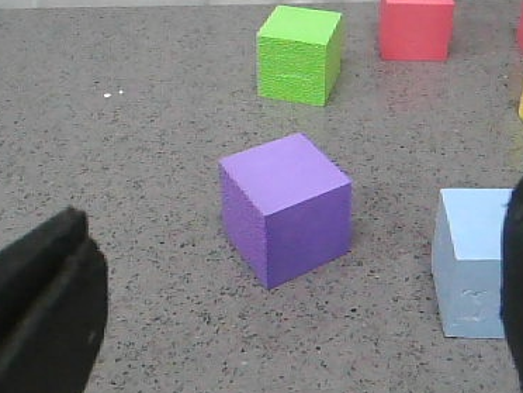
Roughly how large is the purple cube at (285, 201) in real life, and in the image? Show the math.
Actual size ≈ 8.1 cm
Opposite edges: (260, 146), (316, 266)
Apparent size = √((316 - 260)² + (266 - 146)²) = 132 px
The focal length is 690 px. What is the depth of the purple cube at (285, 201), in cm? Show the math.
Depth = focal length · actual size / apparent size = 690 · 8.1 / 132 = 42.3 cm
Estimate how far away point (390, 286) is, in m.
0.418
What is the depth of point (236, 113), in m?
0.574
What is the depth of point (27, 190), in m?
0.487
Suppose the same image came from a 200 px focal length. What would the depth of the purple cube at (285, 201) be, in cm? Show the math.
Depth = focal length · actual size / apparent size = 200 · 8.1 / 132 = 12.3 cm
